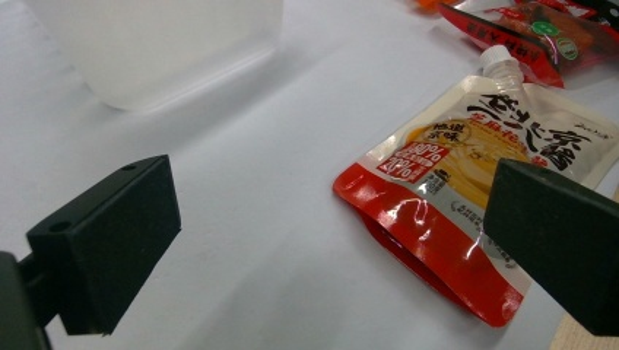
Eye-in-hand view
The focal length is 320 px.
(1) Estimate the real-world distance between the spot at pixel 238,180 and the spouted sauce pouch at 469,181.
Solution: 11.1 centimeters
